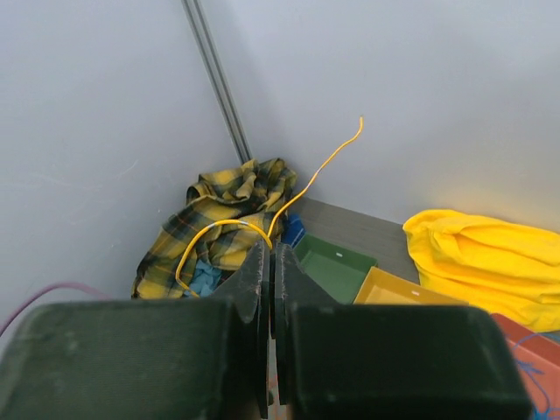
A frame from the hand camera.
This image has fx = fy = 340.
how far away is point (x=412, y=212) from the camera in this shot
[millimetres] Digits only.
794
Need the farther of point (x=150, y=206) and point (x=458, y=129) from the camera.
point (x=150, y=206)
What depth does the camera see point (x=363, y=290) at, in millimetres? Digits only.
681
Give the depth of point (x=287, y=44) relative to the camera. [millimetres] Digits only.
690
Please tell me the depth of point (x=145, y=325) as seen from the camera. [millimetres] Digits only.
33
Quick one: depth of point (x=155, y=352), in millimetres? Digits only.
31
